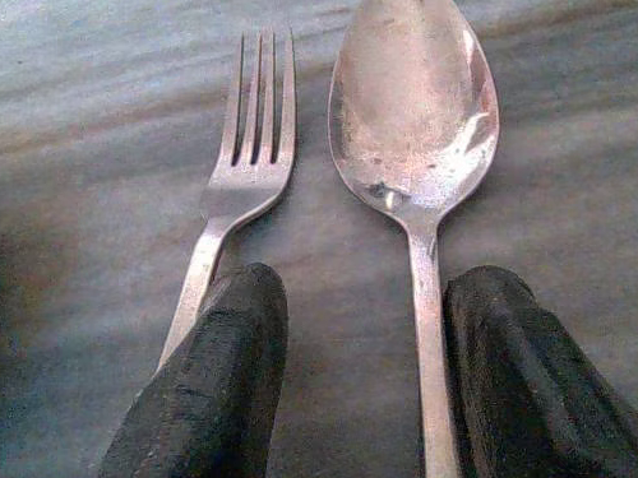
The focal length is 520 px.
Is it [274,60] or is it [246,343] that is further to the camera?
[274,60]

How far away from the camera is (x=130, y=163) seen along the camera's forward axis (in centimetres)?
14.9

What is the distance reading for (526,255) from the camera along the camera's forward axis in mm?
101

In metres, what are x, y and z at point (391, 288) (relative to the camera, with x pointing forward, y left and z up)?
(0.104, -0.015, -0.010)

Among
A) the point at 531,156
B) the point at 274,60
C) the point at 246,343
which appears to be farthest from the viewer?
the point at 274,60

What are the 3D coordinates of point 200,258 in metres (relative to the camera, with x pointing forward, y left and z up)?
(0.114, 0.026, -0.004)

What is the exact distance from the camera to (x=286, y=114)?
139 millimetres

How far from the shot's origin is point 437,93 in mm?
119

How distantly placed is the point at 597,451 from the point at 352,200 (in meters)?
0.076

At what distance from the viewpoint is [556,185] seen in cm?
10.9

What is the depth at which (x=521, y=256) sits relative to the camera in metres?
0.101

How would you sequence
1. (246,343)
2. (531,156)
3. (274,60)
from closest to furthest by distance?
(246,343) < (531,156) < (274,60)

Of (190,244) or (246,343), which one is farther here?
(190,244)

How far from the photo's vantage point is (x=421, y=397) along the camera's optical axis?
8.7cm

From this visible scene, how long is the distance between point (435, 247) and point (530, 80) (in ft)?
0.182

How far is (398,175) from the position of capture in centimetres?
11.5

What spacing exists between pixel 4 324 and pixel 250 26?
0.119 meters

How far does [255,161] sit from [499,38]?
7.4cm

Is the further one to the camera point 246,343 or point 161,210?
point 161,210

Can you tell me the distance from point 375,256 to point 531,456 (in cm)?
5.3

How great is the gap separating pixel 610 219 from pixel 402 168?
0.142 ft

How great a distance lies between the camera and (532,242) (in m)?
0.102

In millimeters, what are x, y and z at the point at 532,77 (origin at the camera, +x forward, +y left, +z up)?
(130, -54, 41)
